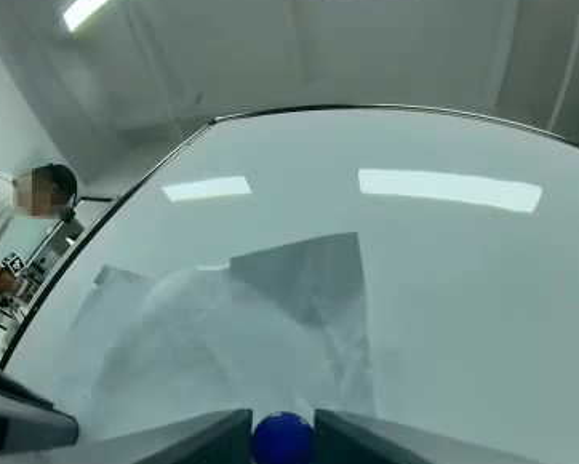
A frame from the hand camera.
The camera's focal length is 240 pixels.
The surface at column 122, row 122 appears at a camera distance of 9.4 feet.
From the lens, the surface at column 467, row 263 is about 0.4 feet away.
In terms of distance to the camera, between the surface at column 448, row 200 and the surface at column 439, row 325 the larger belongs to the surface at column 448, row 200.
